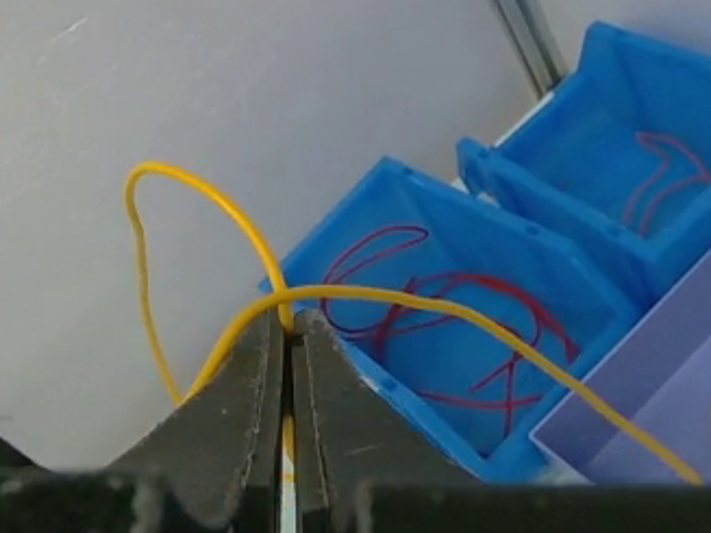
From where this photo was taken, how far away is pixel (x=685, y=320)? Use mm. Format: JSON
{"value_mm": 560}
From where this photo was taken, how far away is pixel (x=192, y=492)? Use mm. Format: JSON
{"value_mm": 71}
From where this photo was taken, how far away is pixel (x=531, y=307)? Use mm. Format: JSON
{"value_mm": 664}
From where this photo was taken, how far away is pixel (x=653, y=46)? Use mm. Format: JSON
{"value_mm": 627}
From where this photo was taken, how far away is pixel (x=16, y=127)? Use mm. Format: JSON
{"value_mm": 624}
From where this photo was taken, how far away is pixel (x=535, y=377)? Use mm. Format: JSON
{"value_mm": 630}
